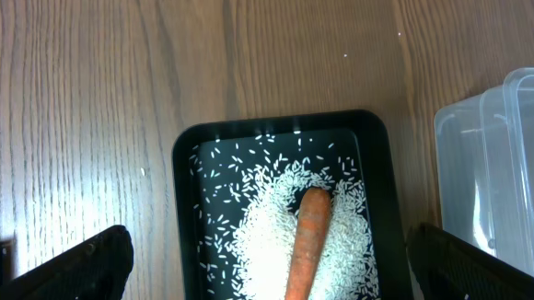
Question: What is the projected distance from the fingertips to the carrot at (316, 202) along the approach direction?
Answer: 0.140 m

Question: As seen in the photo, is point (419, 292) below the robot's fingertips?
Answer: yes

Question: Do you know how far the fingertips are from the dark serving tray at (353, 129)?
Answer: 0.225 m

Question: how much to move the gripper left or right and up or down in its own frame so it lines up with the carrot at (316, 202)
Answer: 0.043 m to the right; 0.098 m down

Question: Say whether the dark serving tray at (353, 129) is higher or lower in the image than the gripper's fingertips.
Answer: higher

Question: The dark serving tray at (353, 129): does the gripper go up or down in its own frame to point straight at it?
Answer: down

